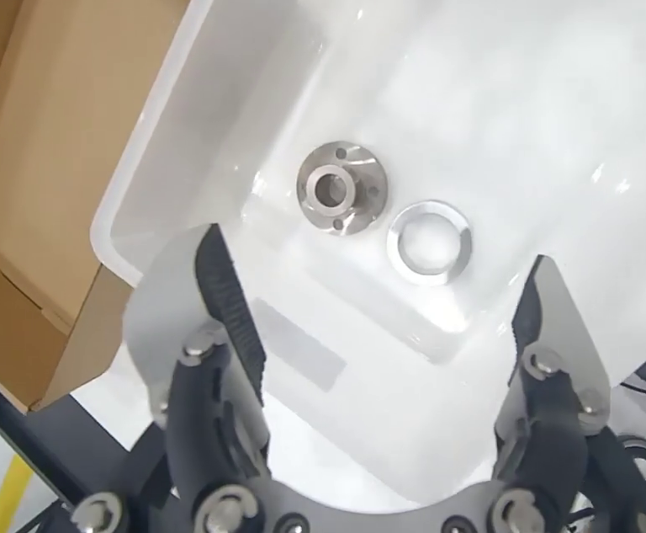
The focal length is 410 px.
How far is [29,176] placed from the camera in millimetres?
327

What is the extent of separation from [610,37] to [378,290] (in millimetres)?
183

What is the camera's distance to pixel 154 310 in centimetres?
9.7

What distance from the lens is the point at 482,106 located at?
0.210 m

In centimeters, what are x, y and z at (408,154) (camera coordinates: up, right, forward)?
(6.5, 4.9, 22.8)

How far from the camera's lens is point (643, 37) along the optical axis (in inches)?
6.98

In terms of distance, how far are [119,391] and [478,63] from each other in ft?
1.210

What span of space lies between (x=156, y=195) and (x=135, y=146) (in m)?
0.027

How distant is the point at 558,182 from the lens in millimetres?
206

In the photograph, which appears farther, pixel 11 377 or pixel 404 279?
pixel 11 377

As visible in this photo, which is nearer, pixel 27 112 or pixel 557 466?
pixel 557 466

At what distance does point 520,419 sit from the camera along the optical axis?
0.258 feet

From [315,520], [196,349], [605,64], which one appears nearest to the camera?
[315,520]

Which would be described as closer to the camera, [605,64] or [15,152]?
[605,64]

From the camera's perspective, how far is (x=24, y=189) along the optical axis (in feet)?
1.087

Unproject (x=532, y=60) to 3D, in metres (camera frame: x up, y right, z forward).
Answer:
(0.108, 0.109, 0.197)

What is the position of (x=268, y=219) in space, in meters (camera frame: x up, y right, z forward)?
(0.031, -0.035, 0.265)

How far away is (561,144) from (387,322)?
143mm

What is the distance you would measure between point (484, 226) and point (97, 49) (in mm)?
285

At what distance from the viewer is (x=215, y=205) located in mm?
244

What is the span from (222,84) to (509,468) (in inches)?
7.14

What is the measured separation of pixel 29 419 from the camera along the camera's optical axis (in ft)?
2.589

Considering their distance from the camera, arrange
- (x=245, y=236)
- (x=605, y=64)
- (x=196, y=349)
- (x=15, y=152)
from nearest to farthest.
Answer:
1. (x=196, y=349)
2. (x=605, y=64)
3. (x=245, y=236)
4. (x=15, y=152)
